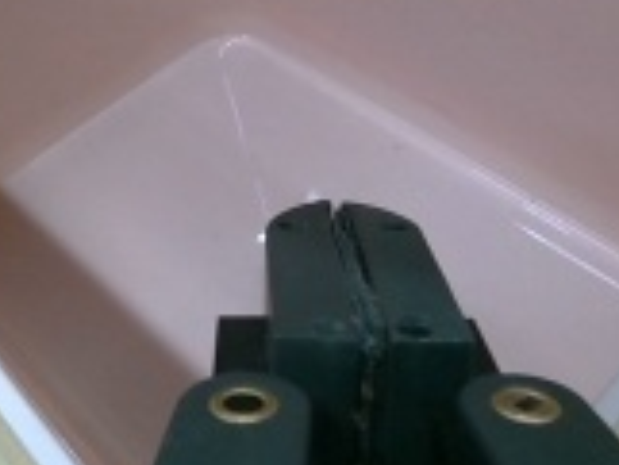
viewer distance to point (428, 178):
26.6 centimetres
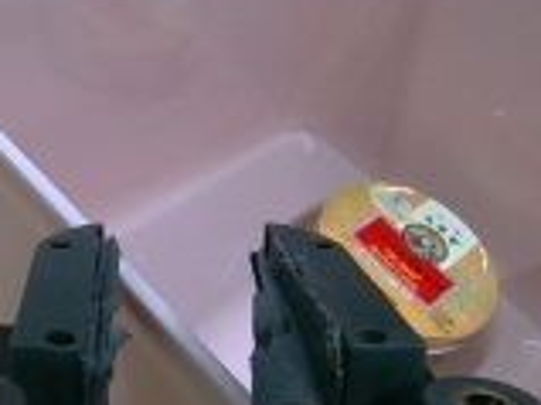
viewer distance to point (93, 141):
24.2 centimetres
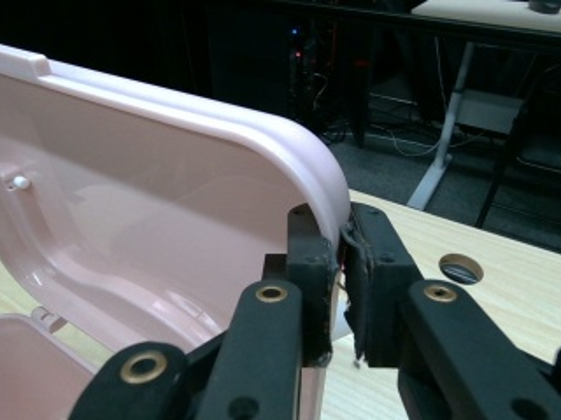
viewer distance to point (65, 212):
21.0 centimetres
